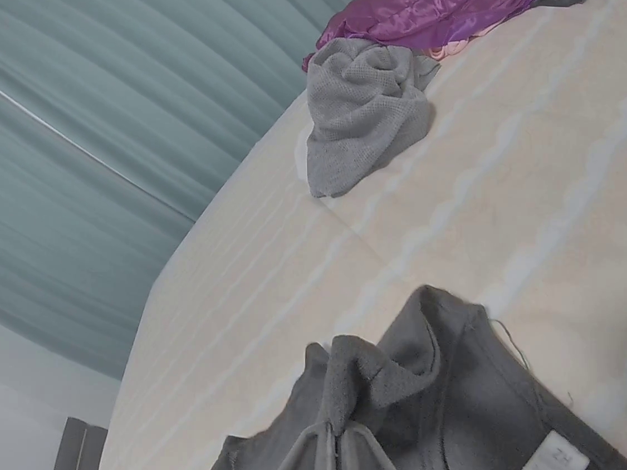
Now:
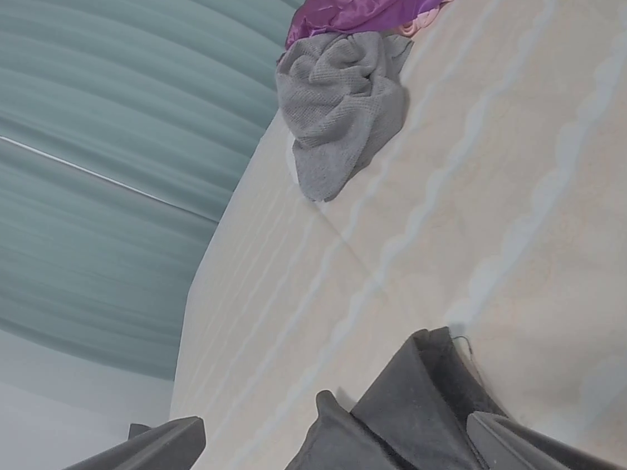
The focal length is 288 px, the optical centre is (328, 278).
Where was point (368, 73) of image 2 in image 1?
[400, 81]
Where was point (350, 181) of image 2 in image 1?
[365, 179]
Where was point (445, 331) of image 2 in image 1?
[478, 307]
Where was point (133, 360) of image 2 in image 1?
[81, 349]
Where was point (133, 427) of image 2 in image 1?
[70, 421]
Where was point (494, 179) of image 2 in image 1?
[526, 181]
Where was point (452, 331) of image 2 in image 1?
[486, 311]
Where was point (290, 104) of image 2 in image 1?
[319, 94]
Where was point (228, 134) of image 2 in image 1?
[222, 135]
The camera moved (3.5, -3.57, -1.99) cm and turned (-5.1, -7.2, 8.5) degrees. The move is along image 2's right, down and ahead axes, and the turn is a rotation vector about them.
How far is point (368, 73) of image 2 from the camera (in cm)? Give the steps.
In image 1: (400, 81)
Lens distortion: too large to triangulate
Depth by eye ≈ 27.2 cm
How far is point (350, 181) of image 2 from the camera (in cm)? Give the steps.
In image 1: (365, 179)
Lens distortion: small
With the camera's turn undone = (365, 179) rotated by (5.1, 7.2, -8.5) degrees = (386, 139)
Parallax in y = 139 - 181 = -42 px
Pixels from centre = 139 - 278 = -139 px
Depth = (focal length * move down - pixels from centre * move ahead) / parallax = (288 * (-3.57) - (-139) * (-1.99)) / (-42) = (-1028.16 - 276.61) / (-42) = -1304.77 / (-42) = 31.1 cm
